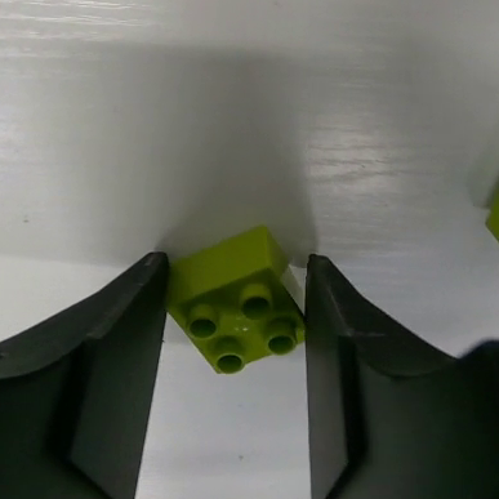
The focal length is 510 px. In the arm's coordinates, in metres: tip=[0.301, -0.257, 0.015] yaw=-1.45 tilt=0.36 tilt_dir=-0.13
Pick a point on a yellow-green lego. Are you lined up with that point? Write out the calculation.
Yellow-green lego: pixel (234, 295)
Spot straight below the gripper: (225, 267)
Gap right in the picture ≈ 0.002 m
Gap up in the picture ≈ 0.001 m
Picture right, in the arm's axes = (cos(yaw), sin(yaw)) = (cos(-1.45), sin(-1.45)) = (0.121, -0.993)
Picture up, in the arm's axes = (-sin(yaw), cos(yaw)) = (0.993, 0.121)
Move = gap right × picture right + gap up × picture up = 0.002 × (0.121, -0.993) + 0.001 × (0.993, 0.121) = (0.001, -0.002) m
Goal = tip + move = (0.301, -0.257) + (0.001, -0.002) = (0.302, -0.259) m
Length of the move = √(0.001² + (-0.002)²) = 0.002 m
Lined up (within 0.02 m)? 0.002 < 0.02, so yes
